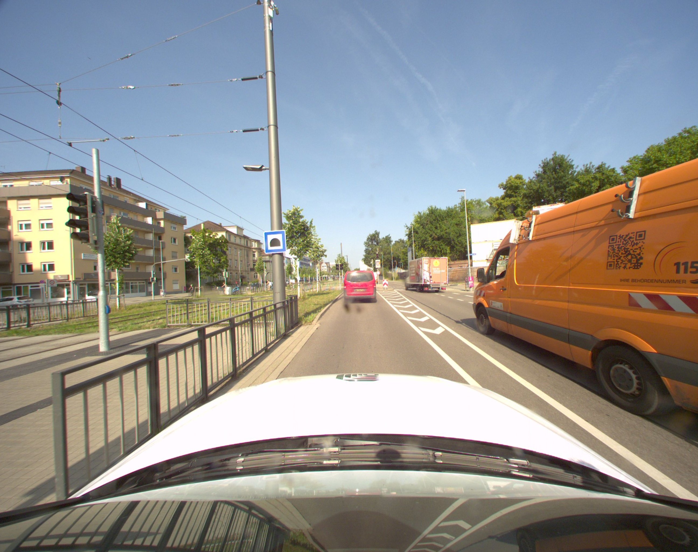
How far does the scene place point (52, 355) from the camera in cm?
577

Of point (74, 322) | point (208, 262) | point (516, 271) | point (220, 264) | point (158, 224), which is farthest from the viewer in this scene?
point (220, 264)

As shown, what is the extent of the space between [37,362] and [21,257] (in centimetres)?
4715

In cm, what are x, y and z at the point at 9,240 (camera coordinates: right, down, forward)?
(-4482, -430, 3399)

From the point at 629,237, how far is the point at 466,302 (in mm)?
10574

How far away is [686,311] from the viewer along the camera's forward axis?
2.28 metres

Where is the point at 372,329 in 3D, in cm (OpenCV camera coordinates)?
(52, 154, 746)

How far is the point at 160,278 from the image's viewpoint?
46.9 meters

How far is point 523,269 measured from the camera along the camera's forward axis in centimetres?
473

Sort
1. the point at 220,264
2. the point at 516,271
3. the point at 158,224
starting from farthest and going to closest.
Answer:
the point at 220,264, the point at 158,224, the point at 516,271

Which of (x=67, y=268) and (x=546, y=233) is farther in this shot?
(x=67, y=268)

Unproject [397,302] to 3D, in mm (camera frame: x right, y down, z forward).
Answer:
(2472, 1530, 14662)

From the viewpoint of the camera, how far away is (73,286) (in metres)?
34.3

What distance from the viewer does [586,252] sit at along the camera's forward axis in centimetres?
337

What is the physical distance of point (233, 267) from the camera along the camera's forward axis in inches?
3059

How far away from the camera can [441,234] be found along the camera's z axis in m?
52.8

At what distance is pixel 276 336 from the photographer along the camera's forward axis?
6.48 meters

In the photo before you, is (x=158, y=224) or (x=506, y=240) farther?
(x=158, y=224)

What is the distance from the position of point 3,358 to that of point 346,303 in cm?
1161

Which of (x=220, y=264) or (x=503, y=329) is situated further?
(x=220, y=264)

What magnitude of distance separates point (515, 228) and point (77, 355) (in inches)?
369

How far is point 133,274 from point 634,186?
5396cm

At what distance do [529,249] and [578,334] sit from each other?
170cm
